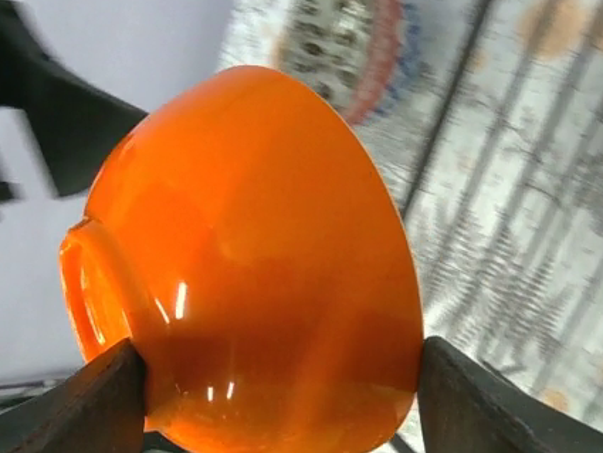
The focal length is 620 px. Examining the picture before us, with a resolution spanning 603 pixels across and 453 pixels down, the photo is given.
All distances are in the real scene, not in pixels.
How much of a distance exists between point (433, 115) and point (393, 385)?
330 mm

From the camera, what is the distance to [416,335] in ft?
0.450

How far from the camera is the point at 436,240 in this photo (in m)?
0.433

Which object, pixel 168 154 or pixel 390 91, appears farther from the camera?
pixel 390 91

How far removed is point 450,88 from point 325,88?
97 mm

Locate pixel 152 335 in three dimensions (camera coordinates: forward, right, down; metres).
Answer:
(0.132, -0.033, 0.024)

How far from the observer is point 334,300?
13.1 cm

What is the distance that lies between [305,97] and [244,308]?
2.11 inches

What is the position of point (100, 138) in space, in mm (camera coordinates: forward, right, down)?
(273, -89, -39)

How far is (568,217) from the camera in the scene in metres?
0.354

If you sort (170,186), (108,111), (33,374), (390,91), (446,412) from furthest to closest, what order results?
1. (33,374)
2. (390,91)
3. (108,111)
4. (170,186)
5. (446,412)

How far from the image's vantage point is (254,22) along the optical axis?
642 millimetres

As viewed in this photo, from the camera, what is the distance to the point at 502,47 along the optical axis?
1.297ft

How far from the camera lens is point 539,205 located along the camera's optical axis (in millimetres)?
370

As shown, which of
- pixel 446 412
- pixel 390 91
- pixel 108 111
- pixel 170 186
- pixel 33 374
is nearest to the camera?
pixel 446 412

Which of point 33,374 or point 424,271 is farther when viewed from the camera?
point 33,374

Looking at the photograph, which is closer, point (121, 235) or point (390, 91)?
point (121, 235)

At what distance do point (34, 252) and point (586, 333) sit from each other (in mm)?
651

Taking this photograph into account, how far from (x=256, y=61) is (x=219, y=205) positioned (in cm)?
53.3

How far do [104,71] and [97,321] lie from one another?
59.5 cm

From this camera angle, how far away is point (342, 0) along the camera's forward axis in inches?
17.99

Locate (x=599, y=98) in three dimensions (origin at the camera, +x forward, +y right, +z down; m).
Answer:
(0.343, 0.163, -0.069)

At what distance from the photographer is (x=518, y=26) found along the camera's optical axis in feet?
1.271
